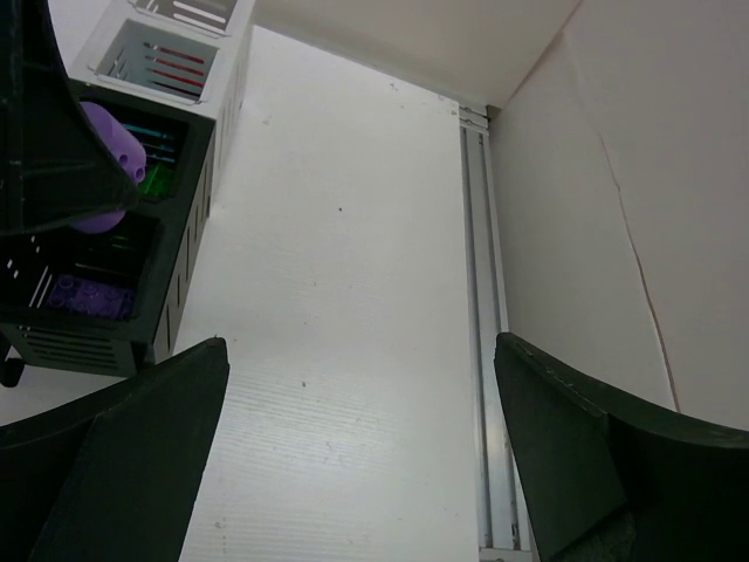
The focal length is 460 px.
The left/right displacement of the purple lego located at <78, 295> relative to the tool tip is 21.4 centimeters left.
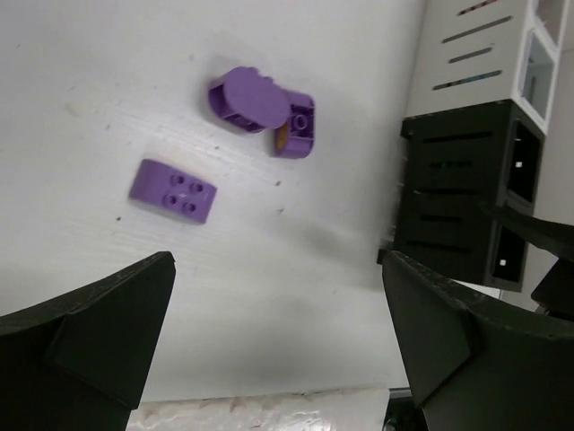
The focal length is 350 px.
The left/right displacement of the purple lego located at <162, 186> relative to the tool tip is 8.6 centimeters left.
